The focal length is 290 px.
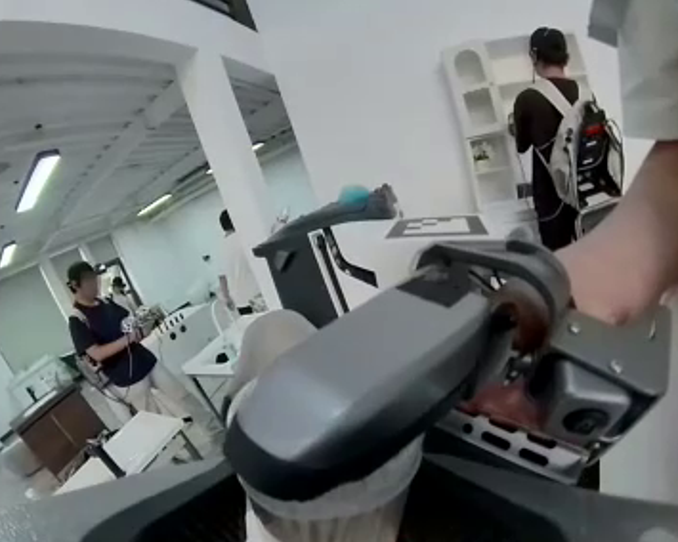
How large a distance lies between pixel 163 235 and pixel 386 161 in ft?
17.611

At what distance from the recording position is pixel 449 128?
2.157m

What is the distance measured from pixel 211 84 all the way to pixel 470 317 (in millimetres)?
2264

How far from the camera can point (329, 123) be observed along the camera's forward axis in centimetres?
252.9

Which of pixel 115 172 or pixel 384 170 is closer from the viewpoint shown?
pixel 384 170

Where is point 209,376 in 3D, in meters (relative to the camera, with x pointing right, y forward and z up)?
(-0.757, 1.502, -0.601)

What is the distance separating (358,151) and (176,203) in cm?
514.2

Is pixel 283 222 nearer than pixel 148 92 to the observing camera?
Yes

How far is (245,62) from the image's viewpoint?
212.9 centimetres

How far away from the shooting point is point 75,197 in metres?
3.444

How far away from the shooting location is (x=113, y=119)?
2318 millimetres

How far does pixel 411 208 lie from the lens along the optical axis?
251.8 centimetres

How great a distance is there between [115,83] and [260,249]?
207.4 cm

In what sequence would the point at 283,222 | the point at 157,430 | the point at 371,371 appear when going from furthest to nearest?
1. the point at 283,222
2. the point at 157,430
3. the point at 371,371

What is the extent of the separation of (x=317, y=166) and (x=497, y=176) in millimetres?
1569

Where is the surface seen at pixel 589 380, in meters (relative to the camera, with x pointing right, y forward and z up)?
(0.100, 0.088, -0.040)

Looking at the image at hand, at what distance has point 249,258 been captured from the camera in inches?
79.15

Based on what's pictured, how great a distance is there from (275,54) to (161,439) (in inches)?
125.14

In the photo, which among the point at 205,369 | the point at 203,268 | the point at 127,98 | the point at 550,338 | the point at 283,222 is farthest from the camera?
the point at 203,268

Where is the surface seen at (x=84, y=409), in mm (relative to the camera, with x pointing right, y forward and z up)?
(-2682, 2183, -1361)

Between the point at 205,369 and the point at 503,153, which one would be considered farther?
the point at 503,153

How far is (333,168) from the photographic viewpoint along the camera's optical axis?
8.760 ft

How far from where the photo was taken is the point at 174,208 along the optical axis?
5.912m
